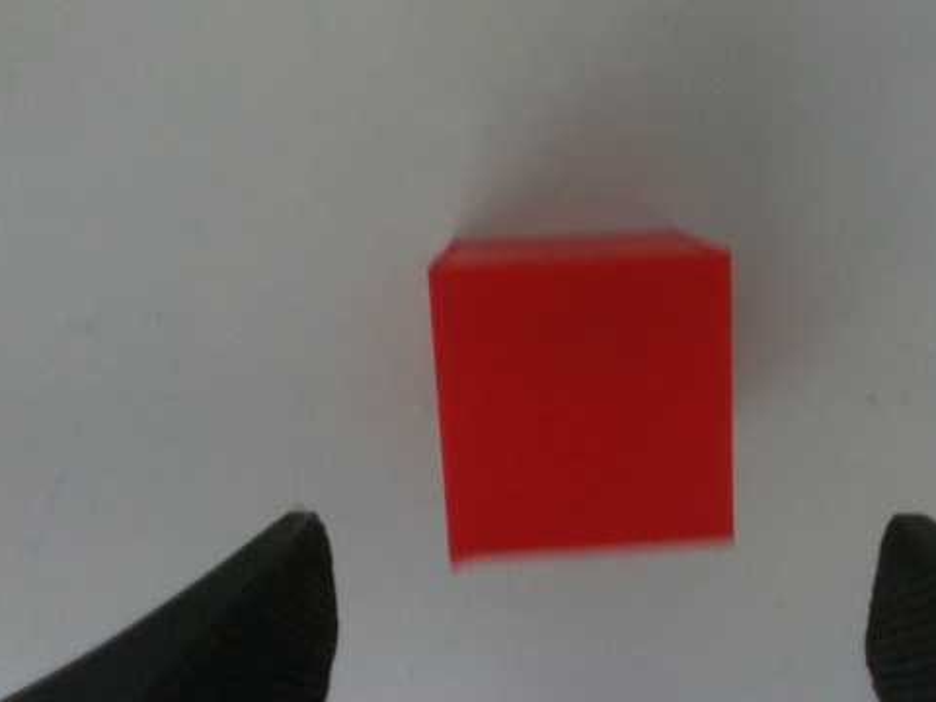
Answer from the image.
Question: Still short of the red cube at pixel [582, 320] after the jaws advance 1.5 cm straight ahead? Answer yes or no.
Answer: Yes

